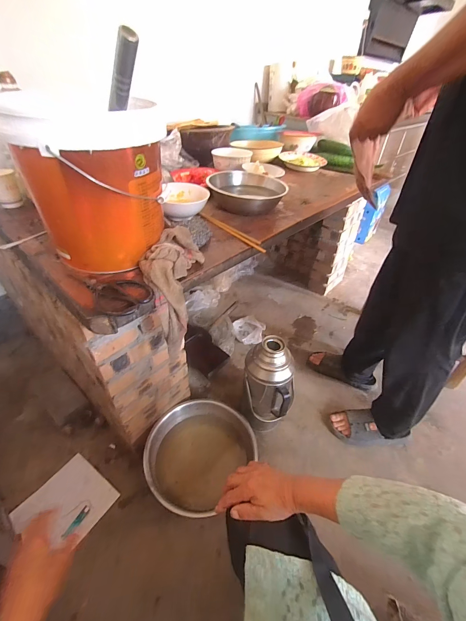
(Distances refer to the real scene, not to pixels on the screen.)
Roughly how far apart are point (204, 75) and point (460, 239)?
153.4 centimetres

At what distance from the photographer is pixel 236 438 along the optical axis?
2.978 feet

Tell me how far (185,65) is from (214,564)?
2023mm

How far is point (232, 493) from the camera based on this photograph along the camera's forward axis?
0.460 m

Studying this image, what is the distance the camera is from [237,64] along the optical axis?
150.3cm

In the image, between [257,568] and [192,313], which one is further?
[192,313]

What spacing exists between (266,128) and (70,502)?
1.618m

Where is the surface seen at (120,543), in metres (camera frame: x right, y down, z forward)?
(-0.294, 0.608, 0.724)

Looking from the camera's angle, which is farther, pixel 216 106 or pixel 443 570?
pixel 216 106

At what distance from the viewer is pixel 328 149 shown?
1.322 metres

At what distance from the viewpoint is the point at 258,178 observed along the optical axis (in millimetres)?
852

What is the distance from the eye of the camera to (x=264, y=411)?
880 mm

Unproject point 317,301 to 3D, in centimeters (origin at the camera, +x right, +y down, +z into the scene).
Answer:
(47.8, -5.2, 156.7)

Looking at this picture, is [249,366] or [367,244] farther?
[367,244]

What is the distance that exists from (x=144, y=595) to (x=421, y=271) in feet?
3.229

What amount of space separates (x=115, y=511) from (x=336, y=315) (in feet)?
4.153

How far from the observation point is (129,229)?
0.539 m

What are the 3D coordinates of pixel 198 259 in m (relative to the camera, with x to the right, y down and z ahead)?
(-0.075, -0.112, 0.609)

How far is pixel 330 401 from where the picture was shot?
106.7 centimetres

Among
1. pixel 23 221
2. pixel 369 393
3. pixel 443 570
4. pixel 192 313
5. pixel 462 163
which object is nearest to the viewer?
pixel 443 570

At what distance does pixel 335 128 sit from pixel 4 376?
1.756 m

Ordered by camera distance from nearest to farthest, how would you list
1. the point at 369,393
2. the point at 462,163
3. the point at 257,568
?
1. the point at 257,568
2. the point at 462,163
3. the point at 369,393

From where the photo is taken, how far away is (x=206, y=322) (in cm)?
128.4
